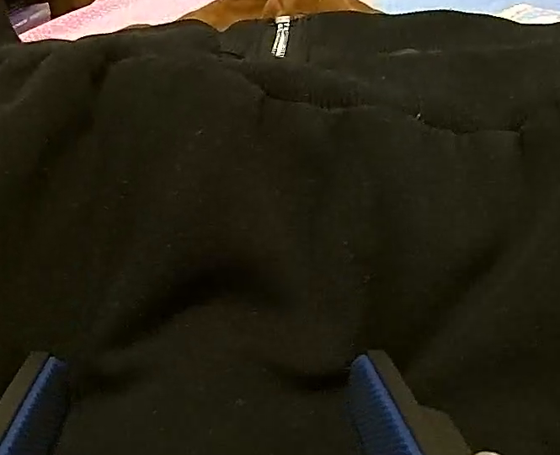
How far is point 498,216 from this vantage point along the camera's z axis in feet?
0.41

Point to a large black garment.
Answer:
(284, 194)

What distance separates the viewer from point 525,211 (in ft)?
0.42

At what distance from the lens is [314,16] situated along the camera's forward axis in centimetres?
22.2

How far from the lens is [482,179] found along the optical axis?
0.433 ft

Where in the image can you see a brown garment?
(284, 0)

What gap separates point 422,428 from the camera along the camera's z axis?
0.08 meters
